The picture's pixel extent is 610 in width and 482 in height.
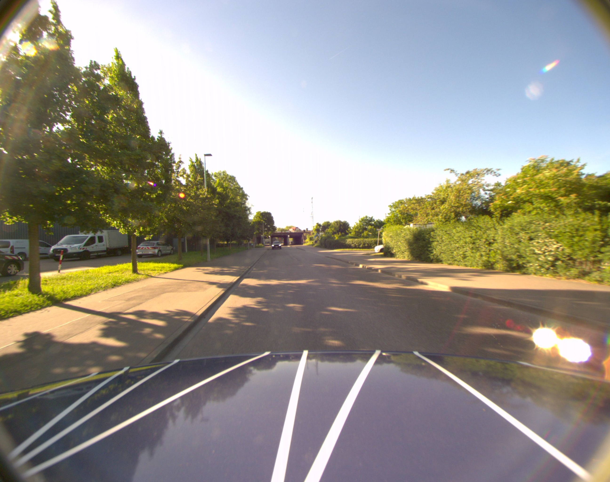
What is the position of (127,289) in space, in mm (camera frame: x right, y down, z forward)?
(-6425, 1664, 7718)

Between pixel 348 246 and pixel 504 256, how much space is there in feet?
86.3

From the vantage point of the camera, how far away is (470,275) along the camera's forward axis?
7.83 meters

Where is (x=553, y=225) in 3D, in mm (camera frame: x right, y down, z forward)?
(7859, -580, 6809)

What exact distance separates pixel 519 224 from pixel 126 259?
25.5 meters

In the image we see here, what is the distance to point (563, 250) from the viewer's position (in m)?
6.67

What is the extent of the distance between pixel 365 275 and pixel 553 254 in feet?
19.7

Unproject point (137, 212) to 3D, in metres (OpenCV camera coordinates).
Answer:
(-4.57, -0.83, 5.80)

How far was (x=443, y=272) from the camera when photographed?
333 inches

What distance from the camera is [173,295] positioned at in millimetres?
6706

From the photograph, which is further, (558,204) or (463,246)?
(463,246)

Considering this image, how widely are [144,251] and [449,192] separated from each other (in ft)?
73.1

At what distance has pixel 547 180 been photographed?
6893mm

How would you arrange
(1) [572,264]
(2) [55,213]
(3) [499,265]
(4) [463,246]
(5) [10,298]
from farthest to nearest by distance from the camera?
(4) [463,246] > (3) [499,265] > (1) [572,264] > (5) [10,298] > (2) [55,213]

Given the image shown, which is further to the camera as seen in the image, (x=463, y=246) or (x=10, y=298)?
(x=463, y=246)

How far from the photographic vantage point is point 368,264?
1241cm

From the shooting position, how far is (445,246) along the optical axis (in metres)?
10.9

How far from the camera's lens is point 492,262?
28.7 ft

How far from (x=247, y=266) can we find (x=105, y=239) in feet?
50.2

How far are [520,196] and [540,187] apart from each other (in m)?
0.58

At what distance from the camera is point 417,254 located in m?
12.8

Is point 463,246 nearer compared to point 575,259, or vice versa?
point 575,259

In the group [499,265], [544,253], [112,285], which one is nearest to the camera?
[544,253]
